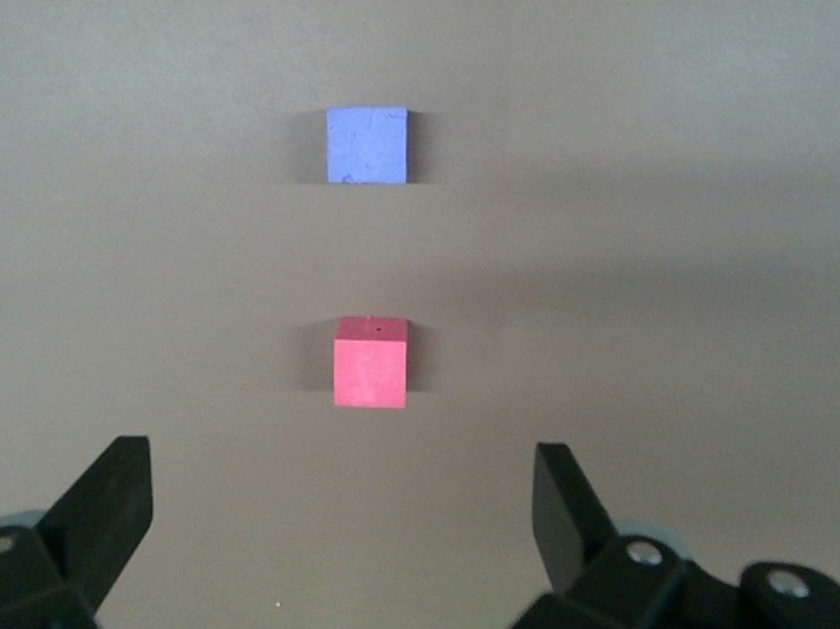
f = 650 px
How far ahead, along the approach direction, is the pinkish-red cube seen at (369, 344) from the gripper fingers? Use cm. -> About 36.8 centimetres
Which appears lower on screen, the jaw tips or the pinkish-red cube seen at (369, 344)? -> The jaw tips
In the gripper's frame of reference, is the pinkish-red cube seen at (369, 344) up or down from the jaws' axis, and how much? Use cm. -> Down 6.2 centimetres
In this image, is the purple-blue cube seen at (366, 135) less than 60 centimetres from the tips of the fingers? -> Yep
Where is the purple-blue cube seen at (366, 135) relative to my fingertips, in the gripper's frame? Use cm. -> Left 0.4 centimetres, up 10.8 centimetres and forward 35.1 centimetres
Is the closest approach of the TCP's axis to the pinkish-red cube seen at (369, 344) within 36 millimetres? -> Nope
